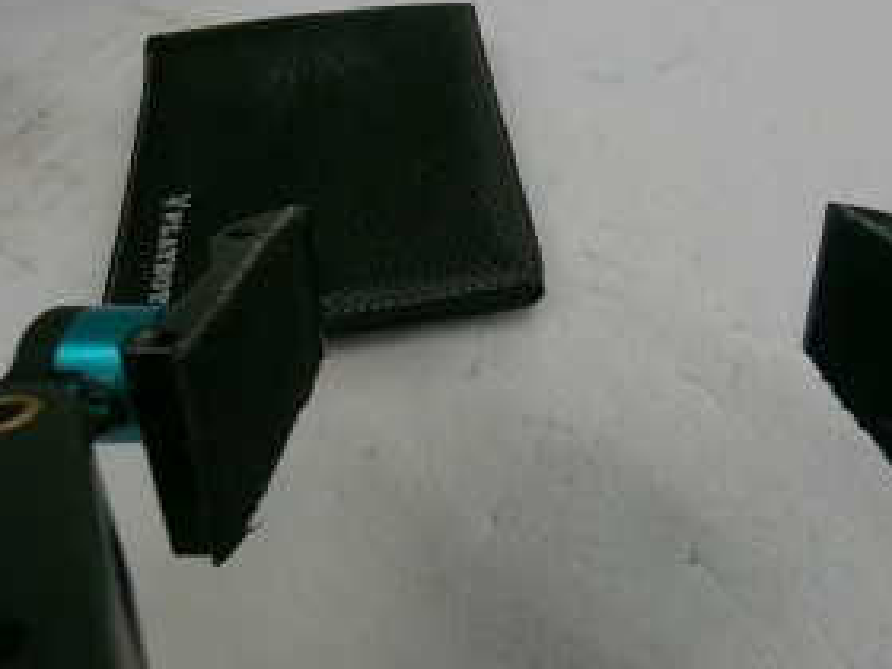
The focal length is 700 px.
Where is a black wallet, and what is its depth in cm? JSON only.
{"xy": [323, 109], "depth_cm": 18.0}
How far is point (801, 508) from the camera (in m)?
0.133
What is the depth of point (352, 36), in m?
0.198
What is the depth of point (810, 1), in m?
0.232
